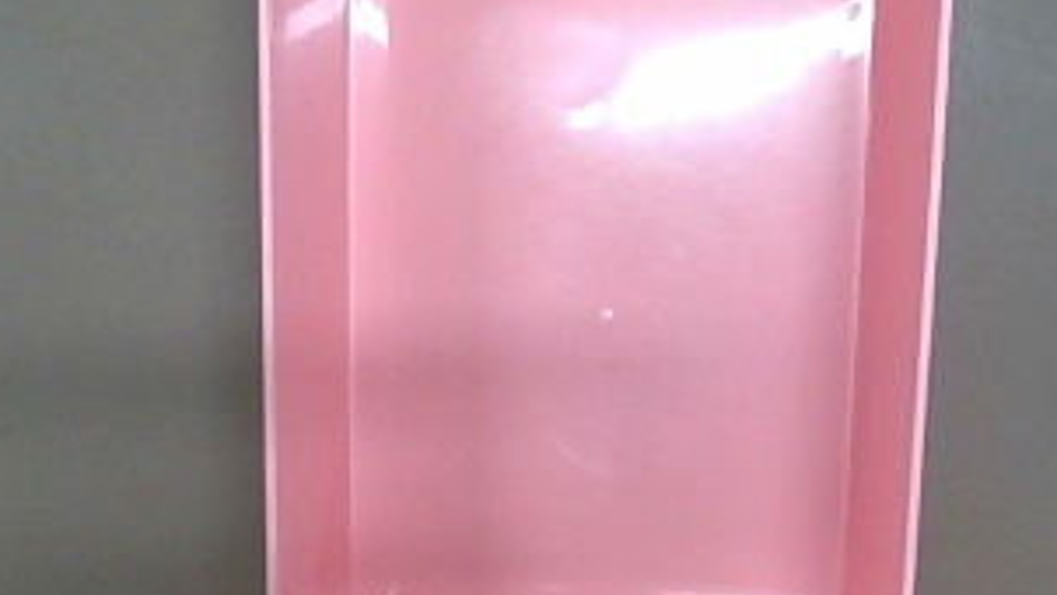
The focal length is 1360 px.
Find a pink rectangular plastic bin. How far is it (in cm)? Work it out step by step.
Pixel: (299, 295)
Opposite edges: (265, 319), (929, 335)
Size in pixels = √((929 - 265)² + (335 - 319)²) = 664 px
Actual size ≈ 24.9 cm
Distance from the camera = focal length × actual size / size in pixels = 1360 × 24.9 / 664 = 51.0 cm
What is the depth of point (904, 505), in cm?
50.5
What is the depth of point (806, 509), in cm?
59.7
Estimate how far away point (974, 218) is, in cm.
57.6
